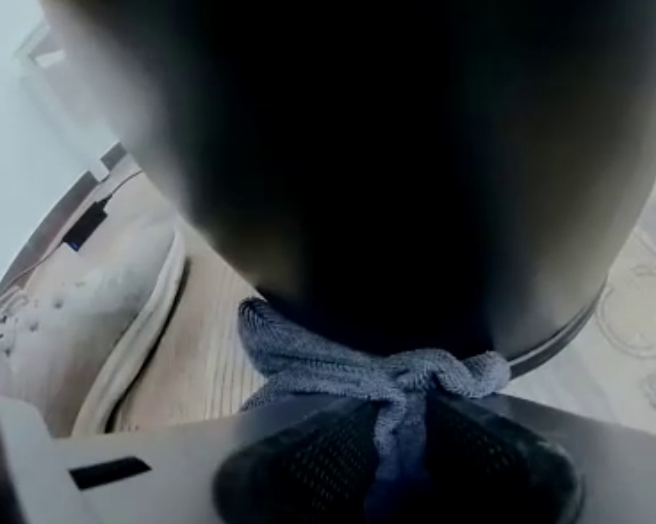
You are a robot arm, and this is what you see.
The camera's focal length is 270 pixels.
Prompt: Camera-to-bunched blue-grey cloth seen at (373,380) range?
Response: 10.1cm

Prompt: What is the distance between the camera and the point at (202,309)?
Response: 22.3cm

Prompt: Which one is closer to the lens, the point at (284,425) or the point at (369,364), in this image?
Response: The point at (284,425)

